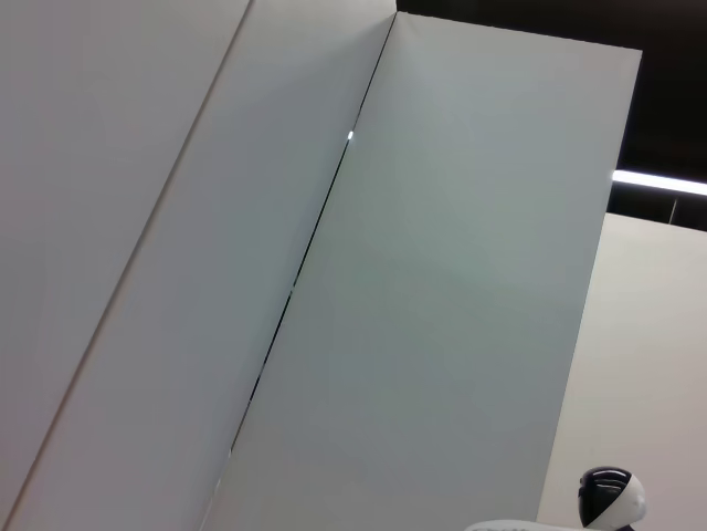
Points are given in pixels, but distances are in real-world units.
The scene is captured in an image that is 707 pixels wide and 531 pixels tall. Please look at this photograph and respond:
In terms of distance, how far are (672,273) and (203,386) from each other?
106.32 inches

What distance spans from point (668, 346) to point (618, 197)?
5.999ft

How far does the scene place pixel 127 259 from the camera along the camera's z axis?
569 millimetres

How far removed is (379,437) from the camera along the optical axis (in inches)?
34.99

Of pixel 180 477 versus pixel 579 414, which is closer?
pixel 180 477

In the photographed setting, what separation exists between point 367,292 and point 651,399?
2.164m

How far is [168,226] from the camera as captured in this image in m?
0.616

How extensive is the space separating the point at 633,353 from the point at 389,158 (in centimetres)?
214.4

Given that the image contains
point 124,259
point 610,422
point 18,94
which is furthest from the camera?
point 610,422

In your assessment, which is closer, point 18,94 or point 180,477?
point 18,94

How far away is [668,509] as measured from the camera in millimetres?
2557

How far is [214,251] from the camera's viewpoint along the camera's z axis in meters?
0.713

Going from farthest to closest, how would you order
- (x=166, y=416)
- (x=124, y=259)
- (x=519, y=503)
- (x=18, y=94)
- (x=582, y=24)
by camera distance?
(x=582, y=24) → (x=519, y=503) → (x=166, y=416) → (x=124, y=259) → (x=18, y=94)

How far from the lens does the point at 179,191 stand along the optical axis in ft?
2.036

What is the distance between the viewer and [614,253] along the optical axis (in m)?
3.092

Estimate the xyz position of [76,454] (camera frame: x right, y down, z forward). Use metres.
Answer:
(-0.225, 0.155, 0.568)

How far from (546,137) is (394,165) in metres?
0.229

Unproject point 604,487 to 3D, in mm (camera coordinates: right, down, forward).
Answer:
(777, 657, 2040)

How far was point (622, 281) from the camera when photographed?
2971 mm

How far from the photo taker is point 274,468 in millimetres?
892

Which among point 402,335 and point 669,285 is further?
point 669,285

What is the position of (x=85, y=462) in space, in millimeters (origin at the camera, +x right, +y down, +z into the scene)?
(-224, 167, 584)

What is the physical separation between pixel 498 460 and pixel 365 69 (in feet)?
2.008
